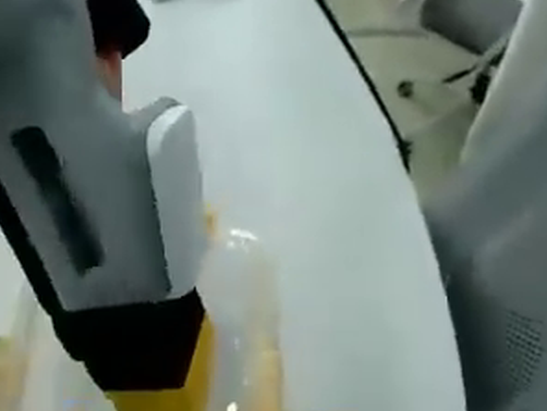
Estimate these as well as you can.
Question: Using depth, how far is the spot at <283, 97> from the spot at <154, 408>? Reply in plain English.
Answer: 28.3 centimeters or so.

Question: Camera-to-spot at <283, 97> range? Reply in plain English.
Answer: About 32.1 centimeters.

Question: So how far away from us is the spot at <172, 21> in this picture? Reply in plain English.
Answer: 41.1 centimeters, roughly.

